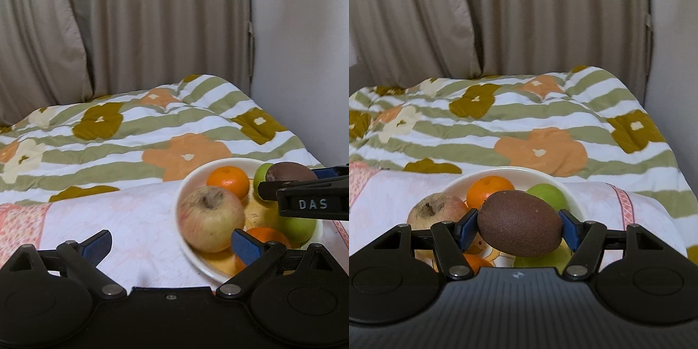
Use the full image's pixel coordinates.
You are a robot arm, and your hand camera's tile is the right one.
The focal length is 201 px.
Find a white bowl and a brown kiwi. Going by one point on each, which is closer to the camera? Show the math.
White bowl: pixel (564, 188), depth ~ 21.8 cm
Brown kiwi: pixel (520, 223), depth ~ 11.3 cm
Compare the depths: 11.3 < 21.8
Closer: brown kiwi
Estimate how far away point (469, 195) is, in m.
0.22
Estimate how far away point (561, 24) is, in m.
0.90
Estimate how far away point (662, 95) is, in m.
0.80
